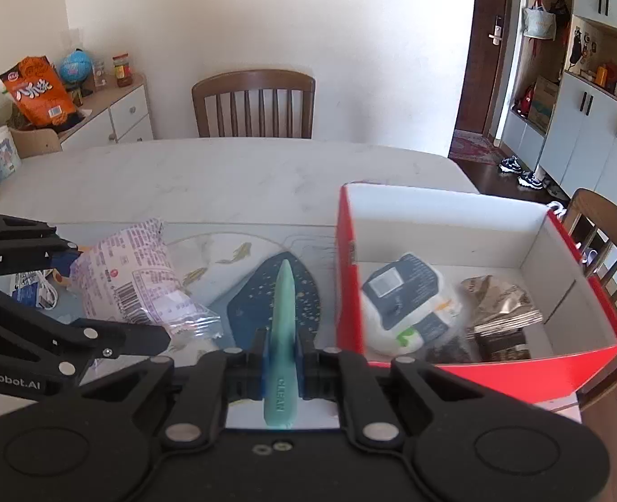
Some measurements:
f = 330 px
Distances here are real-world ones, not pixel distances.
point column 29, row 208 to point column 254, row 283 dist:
52 centimeters
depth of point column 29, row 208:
49 centimeters
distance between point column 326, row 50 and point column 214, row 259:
102 centimeters
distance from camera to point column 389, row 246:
39 centimeters
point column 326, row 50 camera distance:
108 centimeters
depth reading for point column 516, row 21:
190 centimeters
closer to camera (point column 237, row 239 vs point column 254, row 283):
point column 254, row 283
